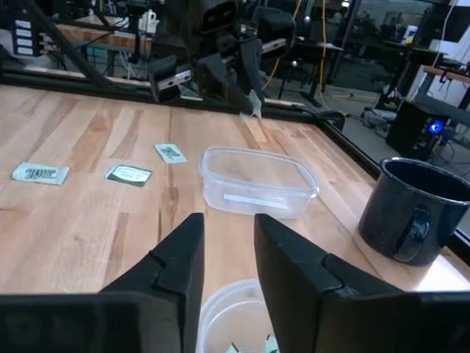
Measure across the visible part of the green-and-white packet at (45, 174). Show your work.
True size ≈ 6.1 cm
Edge pixels: (14, 171), (65, 176)
Size in the image = √((65 - 14)² + (176 - 171)²) = 51 px
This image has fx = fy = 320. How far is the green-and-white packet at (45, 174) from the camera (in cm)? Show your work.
Depth = focal length × true size / size in the image = 320 × 6.1 / 51 = 38.3 cm
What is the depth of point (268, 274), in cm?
9.1
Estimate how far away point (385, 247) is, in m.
0.358
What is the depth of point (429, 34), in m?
3.516
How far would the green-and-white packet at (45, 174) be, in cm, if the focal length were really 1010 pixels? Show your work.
Depth = focal length × true size / size in the image = 1010 × 6.1 / 51 = 120.8 cm
